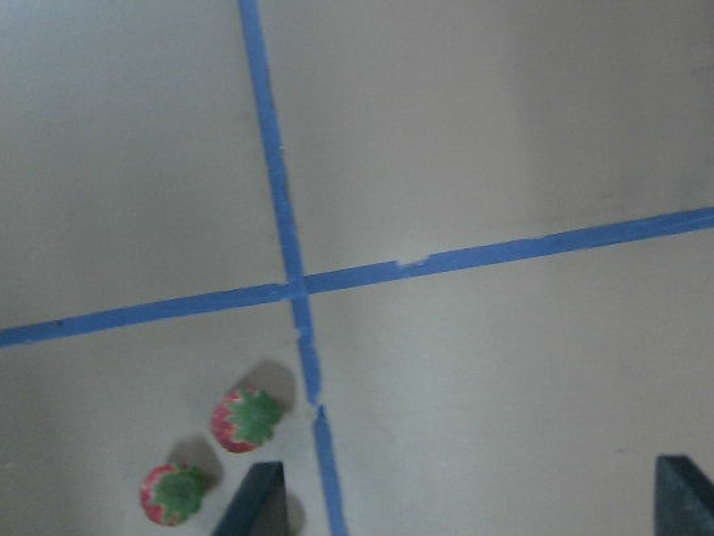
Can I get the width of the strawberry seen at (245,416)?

1.3 in

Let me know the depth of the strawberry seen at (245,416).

12.1 in

